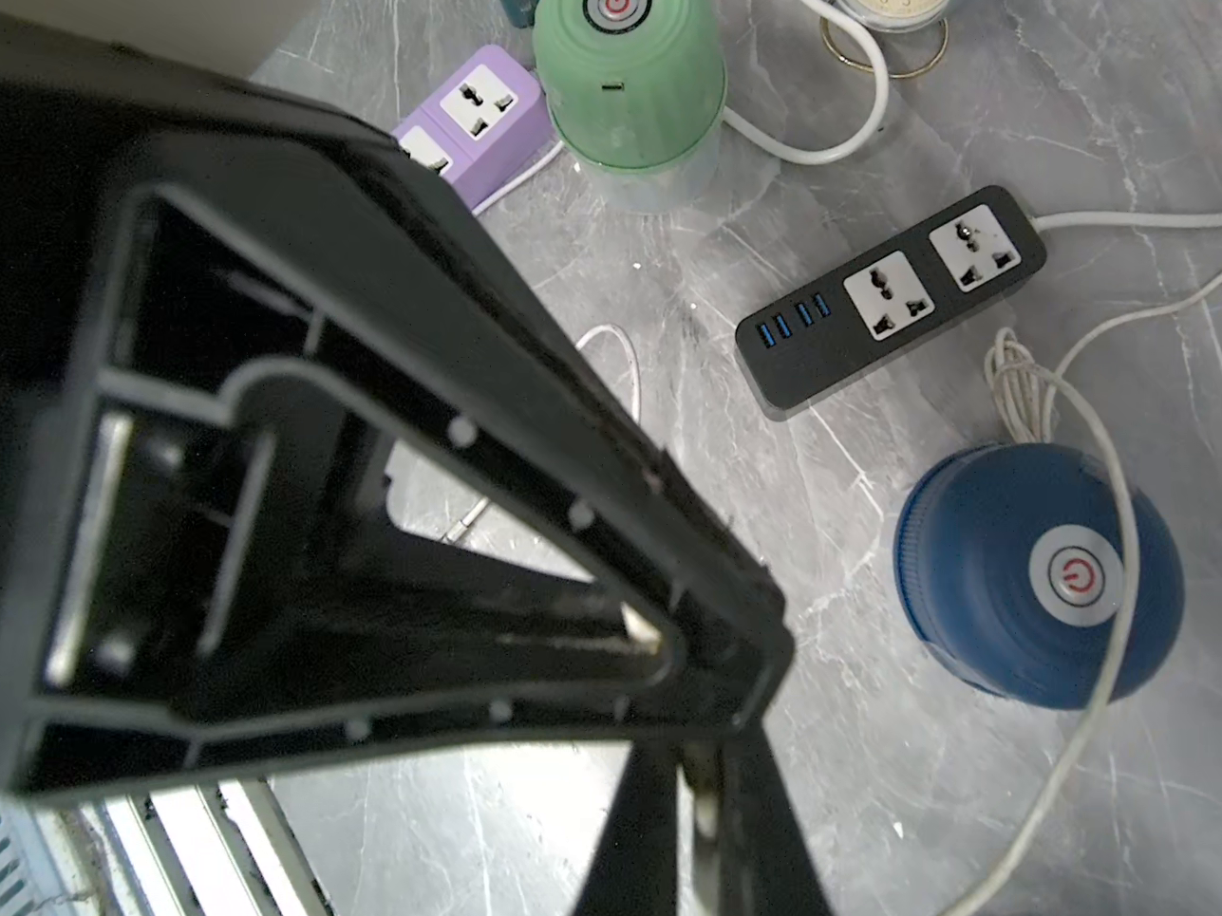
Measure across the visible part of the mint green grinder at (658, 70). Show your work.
Real size ≈ 8.3 cm
Opposite edges: (547, 98), (723, 54)
Apparent size = √((723 - 547)² + (98 - 54)²) = 181 px
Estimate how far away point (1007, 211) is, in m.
0.325
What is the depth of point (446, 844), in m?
0.305
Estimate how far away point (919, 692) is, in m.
0.305
